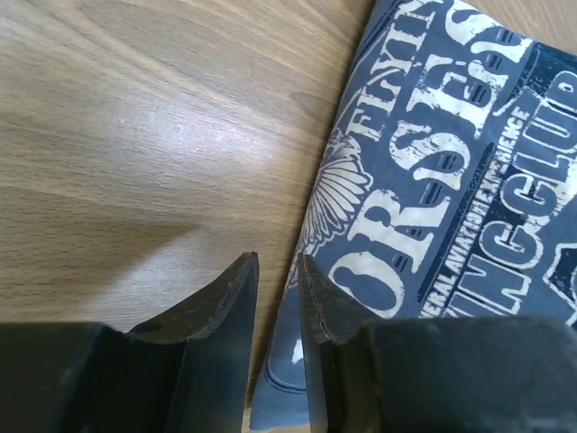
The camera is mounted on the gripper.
Input: Which direction and how far sideways to align the fingertips with the blue fabric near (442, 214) in mm? Positive means right.
Output: 79
Input: What is the remaining forward travel for the fingers to reach the blue fabric in mm?
Output: 28
